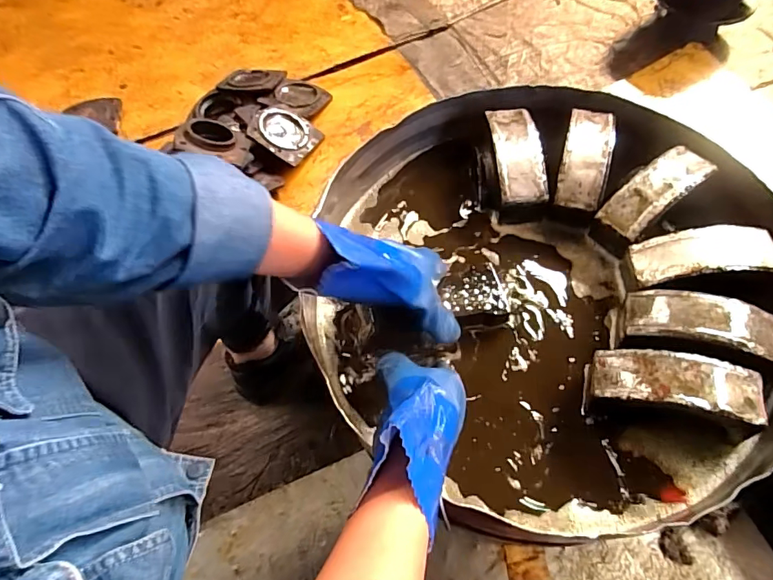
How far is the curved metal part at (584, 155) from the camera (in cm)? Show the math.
Edge pixels: (596, 111), (575, 210)
Actual span ~ 13.4 cm
Apparent span = sqrt((596 - 575)**2 + (210 - 111)**2) = 101 px
Focal length ~ 470 px
Depth = focal length * actual span / apparent span = 470 * 13.4 / 101 = 62.4 cm
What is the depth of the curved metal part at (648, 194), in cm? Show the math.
Edge pixels: (608, 229), (695, 153)
Actual span ~ 14.6 cm
Apparent span = sqrt((695 - 608)**2 + (229 - 153)**2) = 116 px
Depth = focal length * actual span / apparent span = 470 * 14.6 / 116 = 59.2 cm
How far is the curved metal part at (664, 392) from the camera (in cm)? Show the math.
Edge pixels: (585, 376), (765, 400)
Actual span ~ 19.1 cm
Apparent span = sqrt((765 - 585)**2 + (400 - 376)**2) = 182 px
Depth = focal length * actual span / apparent span = 470 * 19.1 / 182 = 49.3 cm
